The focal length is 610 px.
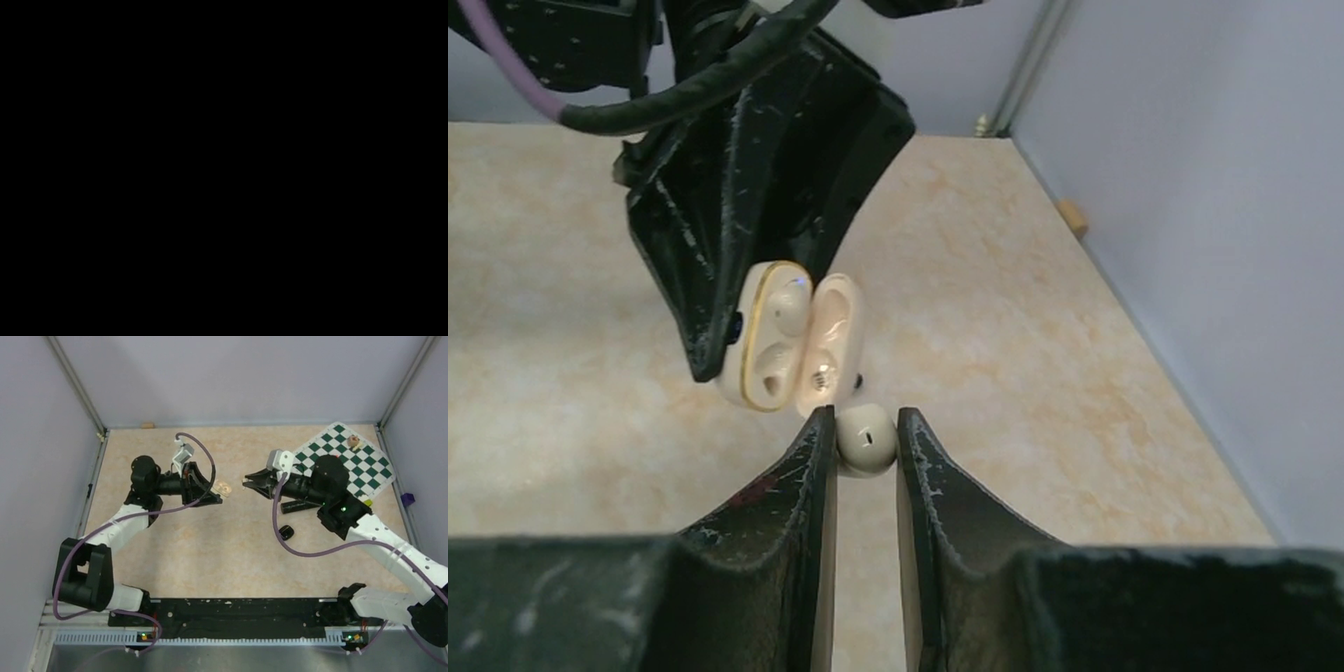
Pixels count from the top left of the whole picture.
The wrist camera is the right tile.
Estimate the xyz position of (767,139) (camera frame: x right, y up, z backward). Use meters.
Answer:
(-0.045, 0.068, -0.210)

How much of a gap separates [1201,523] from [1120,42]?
0.543 metres

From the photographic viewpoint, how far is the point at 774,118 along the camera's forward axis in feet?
0.684

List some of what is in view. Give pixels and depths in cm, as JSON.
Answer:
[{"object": "open case", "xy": [776, 337], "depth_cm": 20.9}, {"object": "cream earbud", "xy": [866, 442], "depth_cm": 14.0}]

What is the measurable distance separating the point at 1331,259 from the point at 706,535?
2.042ft

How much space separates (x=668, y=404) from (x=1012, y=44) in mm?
660

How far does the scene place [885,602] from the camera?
43.1cm

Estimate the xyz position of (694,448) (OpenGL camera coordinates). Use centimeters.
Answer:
(-15.5, -8.6, -46.0)

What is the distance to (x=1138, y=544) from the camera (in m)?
0.521

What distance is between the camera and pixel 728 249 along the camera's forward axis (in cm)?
20.9

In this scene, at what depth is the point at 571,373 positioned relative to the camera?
0.468 m

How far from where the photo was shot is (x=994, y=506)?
0.088 m

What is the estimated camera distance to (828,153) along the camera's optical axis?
0.240 meters

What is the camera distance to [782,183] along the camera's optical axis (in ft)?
0.815

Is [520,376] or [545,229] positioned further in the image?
[545,229]

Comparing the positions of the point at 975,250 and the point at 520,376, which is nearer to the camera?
the point at 520,376

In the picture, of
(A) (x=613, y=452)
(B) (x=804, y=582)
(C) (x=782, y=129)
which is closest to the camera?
(B) (x=804, y=582)

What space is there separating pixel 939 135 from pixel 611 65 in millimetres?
682
